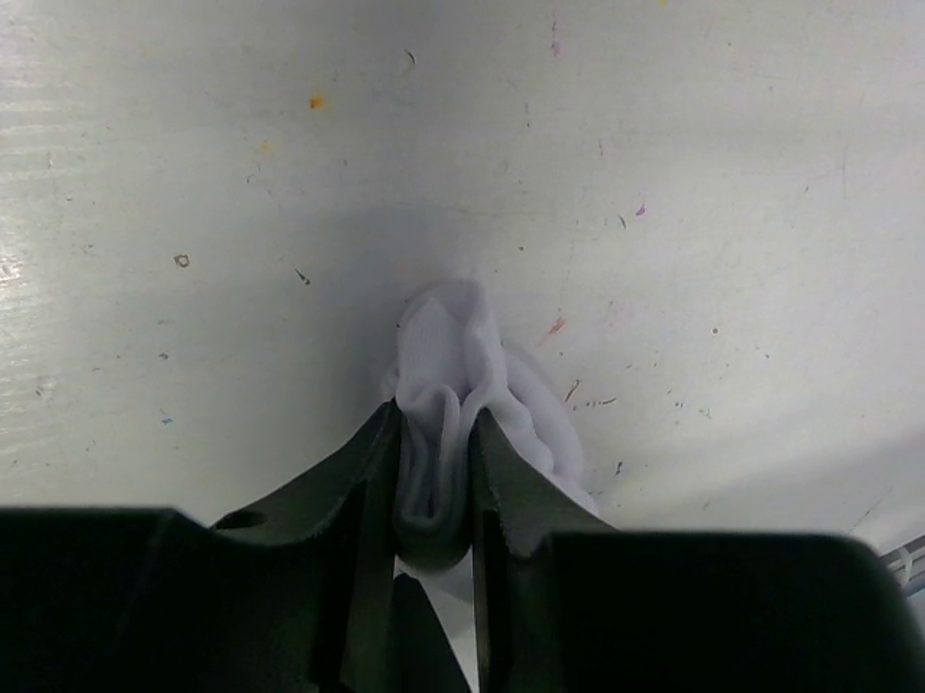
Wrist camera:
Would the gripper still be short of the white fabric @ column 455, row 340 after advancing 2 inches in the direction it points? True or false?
false
